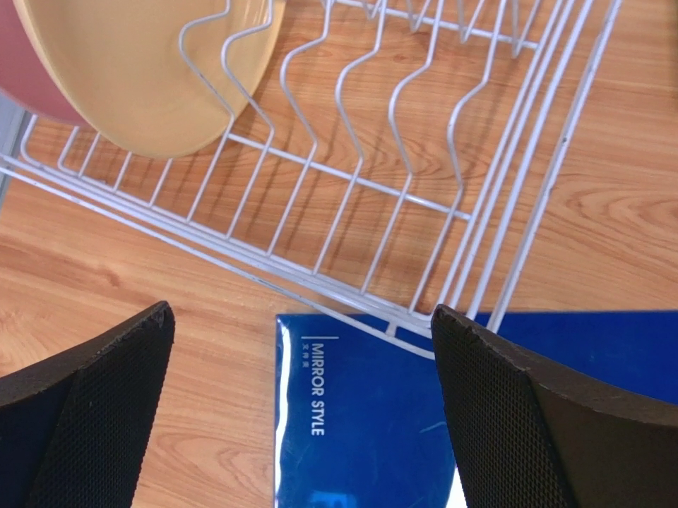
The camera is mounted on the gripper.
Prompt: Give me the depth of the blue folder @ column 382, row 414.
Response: Around 264 millimeters.

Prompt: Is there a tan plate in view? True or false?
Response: True.

